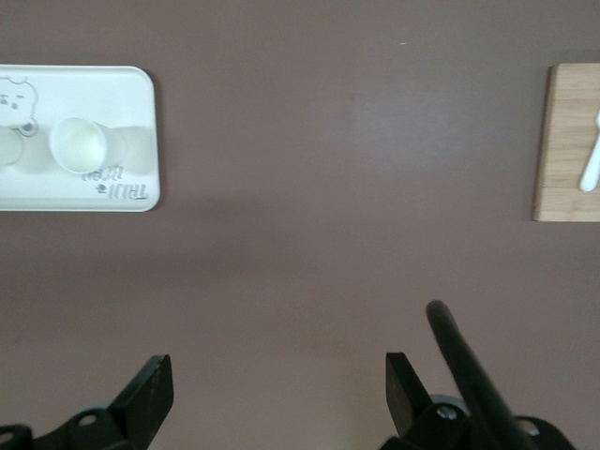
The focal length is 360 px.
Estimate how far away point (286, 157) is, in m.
0.570
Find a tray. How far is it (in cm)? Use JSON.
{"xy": [113, 96], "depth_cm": 55.2}
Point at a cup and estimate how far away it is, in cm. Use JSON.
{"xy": [84, 145], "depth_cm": 54.7}
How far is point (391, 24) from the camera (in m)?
0.535
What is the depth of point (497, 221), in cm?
58.7
